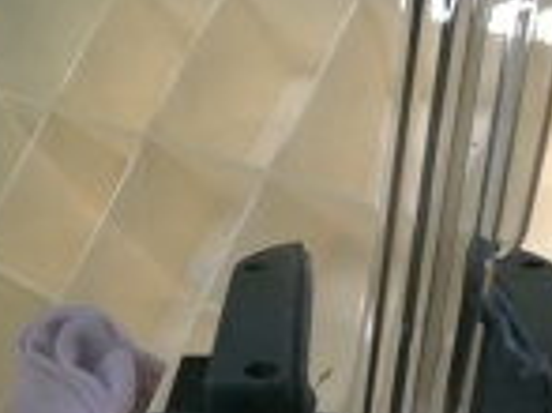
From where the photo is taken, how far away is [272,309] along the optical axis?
0.287ft

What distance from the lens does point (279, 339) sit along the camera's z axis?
8.1 centimetres

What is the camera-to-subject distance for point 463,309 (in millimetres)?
94

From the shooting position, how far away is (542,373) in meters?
0.074

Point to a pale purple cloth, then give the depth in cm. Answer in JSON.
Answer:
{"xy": [73, 377], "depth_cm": 23.1}

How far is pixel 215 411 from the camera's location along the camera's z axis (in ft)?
0.241
